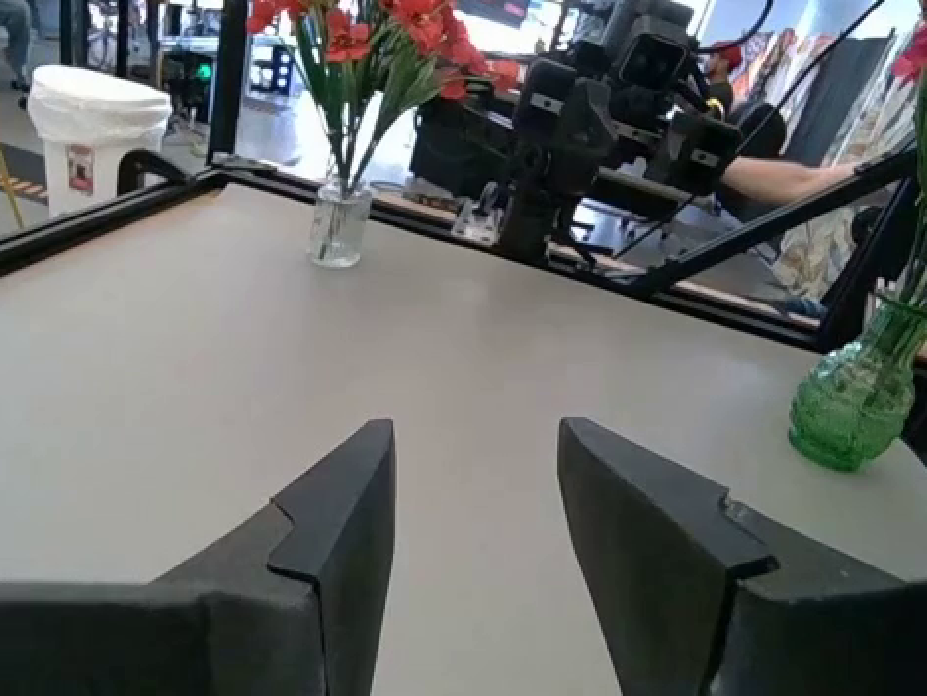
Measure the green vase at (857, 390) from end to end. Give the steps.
Actual size ~ 13.0 cm
Edges: (829, 465), (891, 300)
Size in pixels = sqrt((891 - 829)**2 + (465 - 300)**2) = 176 px
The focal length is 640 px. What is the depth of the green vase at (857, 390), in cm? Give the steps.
Depth = focal length * actual size / size in pixels = 640 * 13.0 / 176 = 47.3 cm
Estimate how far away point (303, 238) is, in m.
0.656
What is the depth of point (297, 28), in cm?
48.6
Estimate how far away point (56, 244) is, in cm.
52.3
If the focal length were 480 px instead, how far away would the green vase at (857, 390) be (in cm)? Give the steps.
Depth = focal length * actual size / size in pixels = 480 * 13.0 / 176 = 35.5 cm
